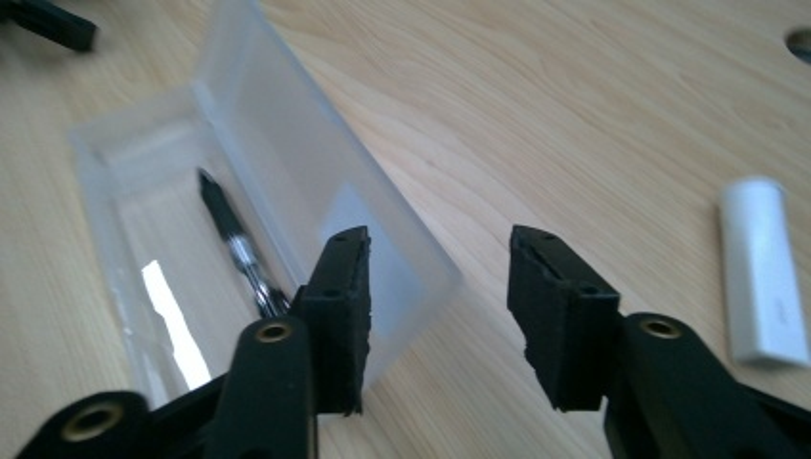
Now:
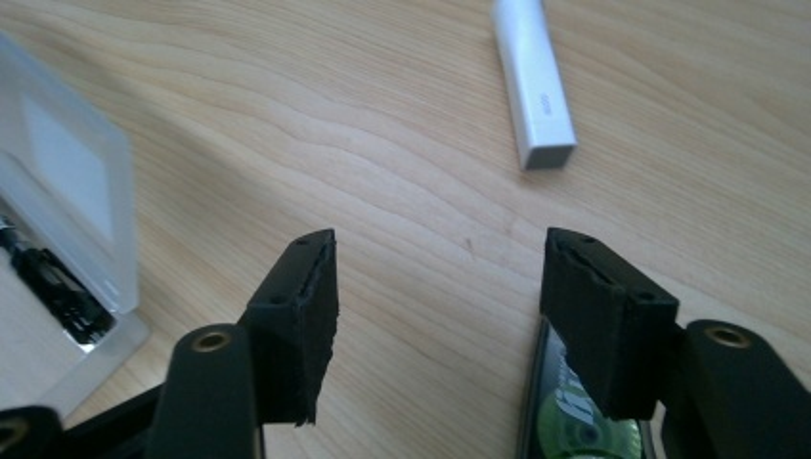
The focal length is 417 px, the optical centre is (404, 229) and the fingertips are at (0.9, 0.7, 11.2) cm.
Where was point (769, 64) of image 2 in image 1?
out of view
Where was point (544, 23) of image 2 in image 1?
[784, 224]
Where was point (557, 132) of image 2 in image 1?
[791, 346]
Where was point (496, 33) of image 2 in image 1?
[724, 212]
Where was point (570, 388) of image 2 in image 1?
out of view
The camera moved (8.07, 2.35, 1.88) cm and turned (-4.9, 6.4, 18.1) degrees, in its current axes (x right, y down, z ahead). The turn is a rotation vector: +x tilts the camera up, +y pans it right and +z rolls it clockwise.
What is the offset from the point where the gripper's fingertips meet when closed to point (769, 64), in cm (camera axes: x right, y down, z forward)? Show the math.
Match in image 1: out of view, so can't triangulate
Depth by eye ≈ 20.2 cm
Right of the camera ≈ 17.8 cm
Down from the camera ≈ -8.1 cm
From the fingertips = (right, down, depth) - fingertips = (17.8, -8.1, 20.2) - (0.9, 0.7, 11.2) = (16.9, -8.8, 9.0) cm
Would the fingertips close on that exact spot? no
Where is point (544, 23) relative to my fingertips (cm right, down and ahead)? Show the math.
Match in image 1: (784, 224)
Lens distortion: small
Without the rotation = (784, 224) rotated by (4.9, -6.4, -18.1) degrees = (688, 88)
Disparity in x = 688 - 544 = 144 px
Pixels from centre = 688 - 404 = 284 px
Depth = (focal length · move right - pixels from centre · move ahead) / disparity = (417 · 8.07 - 284 · 1.88) / 144 = (3365.19 - 533.92) / 144 = 2831.27 / 144 = 19.7 cm
Right of the camera = (x - centre x) · depth / focal length = (544 - 404) · 19.7 / 417 = 6.6 cm
Down from the camera = (y - centre y) · depth / focal length = (23 - 229) · 19.7 / 417 = -9.7 cm
From the fingertips = (right, down, depth) - fingertips = (6.6, -9.7, 19.7) - (0.9, 0.7, 11.2) = (5.7, -10.4, 8.5) cm
Would the fingertips close on that exact spot? no
